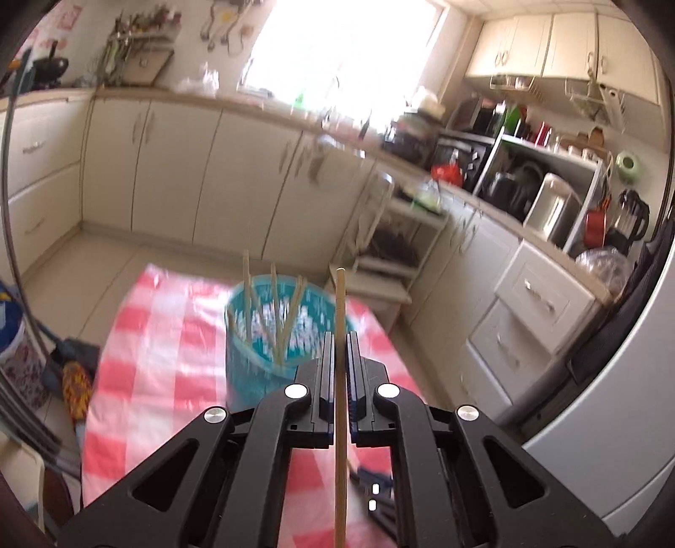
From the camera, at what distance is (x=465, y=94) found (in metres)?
1.427

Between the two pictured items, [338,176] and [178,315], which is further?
[338,176]

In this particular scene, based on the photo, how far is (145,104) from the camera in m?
0.734

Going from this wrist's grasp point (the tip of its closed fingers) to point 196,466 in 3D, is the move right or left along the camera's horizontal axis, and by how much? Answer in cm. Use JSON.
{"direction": "left", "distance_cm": 3.3}

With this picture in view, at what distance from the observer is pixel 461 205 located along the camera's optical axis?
3.573ft

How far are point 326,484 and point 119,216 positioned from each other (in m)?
1.442

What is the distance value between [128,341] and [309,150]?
104.2 centimetres

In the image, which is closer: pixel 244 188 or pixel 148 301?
pixel 148 301

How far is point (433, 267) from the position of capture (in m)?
1.210

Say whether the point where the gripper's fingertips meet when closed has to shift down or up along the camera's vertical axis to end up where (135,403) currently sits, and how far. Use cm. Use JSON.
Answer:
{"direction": "down", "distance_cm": 12.1}

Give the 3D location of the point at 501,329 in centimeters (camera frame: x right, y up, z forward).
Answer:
(60.0, -20.1, 79.0)

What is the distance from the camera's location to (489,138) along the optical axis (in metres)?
1.119

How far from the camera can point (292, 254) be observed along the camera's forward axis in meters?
1.340

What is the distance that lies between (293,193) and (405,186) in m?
0.521

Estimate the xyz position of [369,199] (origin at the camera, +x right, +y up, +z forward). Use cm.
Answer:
(15.8, 34.8, 117.1)

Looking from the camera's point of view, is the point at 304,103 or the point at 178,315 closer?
the point at 178,315

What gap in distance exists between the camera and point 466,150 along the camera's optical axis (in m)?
1.274

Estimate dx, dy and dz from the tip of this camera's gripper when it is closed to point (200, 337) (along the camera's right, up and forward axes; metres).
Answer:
(-0.207, -0.061, 0.221)

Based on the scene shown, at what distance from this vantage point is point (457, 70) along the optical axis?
51.65 inches

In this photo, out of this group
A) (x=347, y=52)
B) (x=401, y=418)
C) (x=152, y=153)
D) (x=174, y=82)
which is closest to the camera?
(x=401, y=418)

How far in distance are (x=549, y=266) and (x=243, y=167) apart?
48.92 inches

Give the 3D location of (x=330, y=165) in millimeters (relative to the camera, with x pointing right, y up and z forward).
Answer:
(-24, 452, 1015)

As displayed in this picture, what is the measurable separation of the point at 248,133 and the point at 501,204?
4.041ft

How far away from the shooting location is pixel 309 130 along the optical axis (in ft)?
3.343

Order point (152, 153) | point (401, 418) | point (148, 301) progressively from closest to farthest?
point (401, 418)
point (148, 301)
point (152, 153)

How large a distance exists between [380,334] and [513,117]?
4.628 ft

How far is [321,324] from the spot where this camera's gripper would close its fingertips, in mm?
173
